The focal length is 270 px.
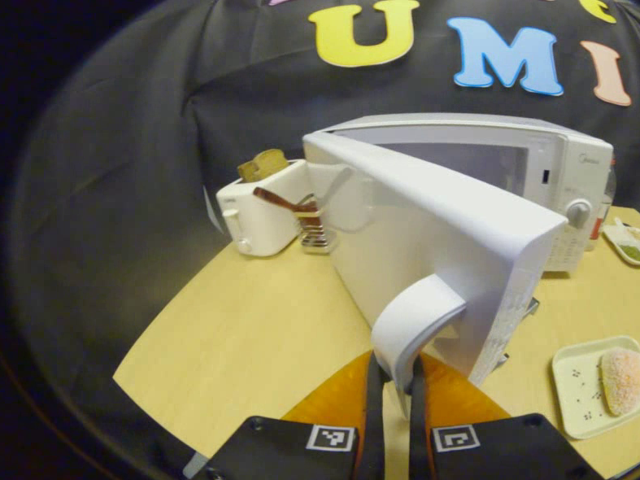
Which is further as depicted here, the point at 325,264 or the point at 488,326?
the point at 325,264

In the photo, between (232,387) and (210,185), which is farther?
(210,185)

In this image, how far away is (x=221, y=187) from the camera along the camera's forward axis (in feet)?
3.229

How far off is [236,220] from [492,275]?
51.3 centimetres

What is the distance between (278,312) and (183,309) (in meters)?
0.228

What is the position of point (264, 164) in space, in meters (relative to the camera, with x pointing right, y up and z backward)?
(-0.139, 0.196, -0.582)

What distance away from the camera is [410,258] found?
0.137 m

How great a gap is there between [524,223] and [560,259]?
37.0cm

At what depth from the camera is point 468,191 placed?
0.318 ft

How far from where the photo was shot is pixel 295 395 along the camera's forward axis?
0.273 metres

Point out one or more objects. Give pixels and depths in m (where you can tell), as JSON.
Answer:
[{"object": "microwave door", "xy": [436, 241], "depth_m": 0.104}, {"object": "sugary-looking bun", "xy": [623, 379]}, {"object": "curved white door handle", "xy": [415, 326], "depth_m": 0.094}, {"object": "tabletop", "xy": [257, 338], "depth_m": 0.373}, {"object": "microwave oven", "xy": [493, 163]}, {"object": "small pale tray", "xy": [578, 379], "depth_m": 0.147}]

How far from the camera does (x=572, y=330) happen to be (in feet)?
0.691

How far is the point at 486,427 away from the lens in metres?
0.050

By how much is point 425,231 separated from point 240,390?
34.0 centimetres

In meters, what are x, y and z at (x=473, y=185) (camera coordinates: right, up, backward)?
(0.070, 0.030, -0.103)

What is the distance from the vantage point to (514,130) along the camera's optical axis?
234 millimetres

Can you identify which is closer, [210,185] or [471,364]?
[471,364]

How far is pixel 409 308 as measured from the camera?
101 mm
